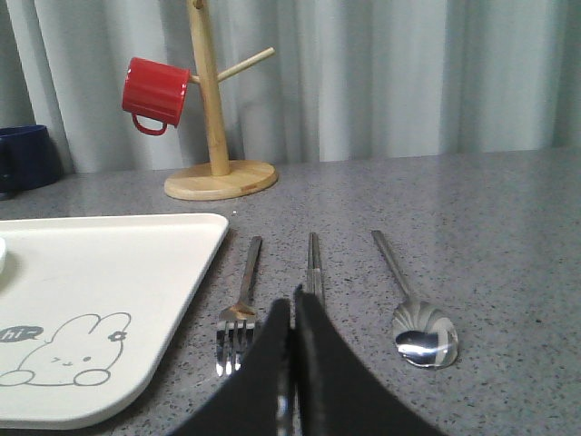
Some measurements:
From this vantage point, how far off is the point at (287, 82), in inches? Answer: 25.6in
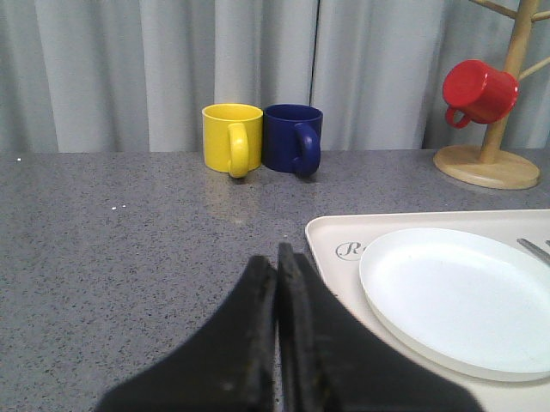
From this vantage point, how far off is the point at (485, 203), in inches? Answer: 22.2in
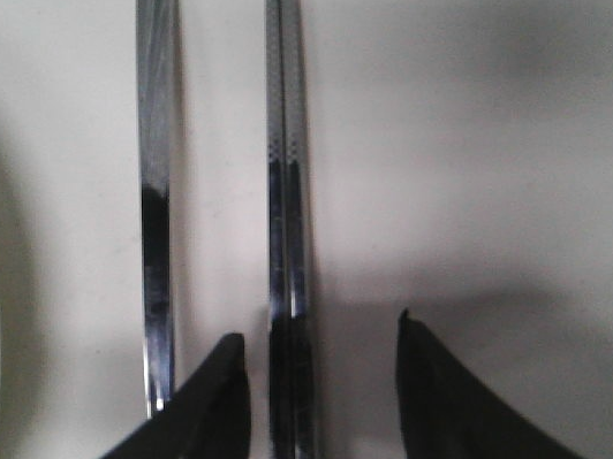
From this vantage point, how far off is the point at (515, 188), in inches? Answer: 4.9in
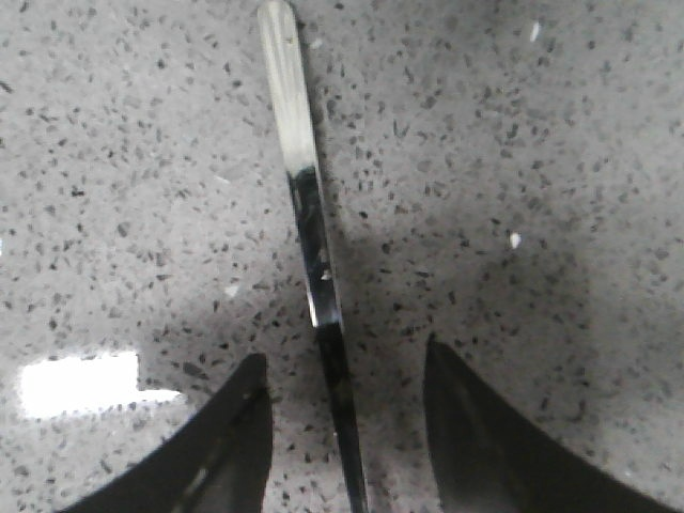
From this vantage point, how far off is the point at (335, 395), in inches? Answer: 5.2in
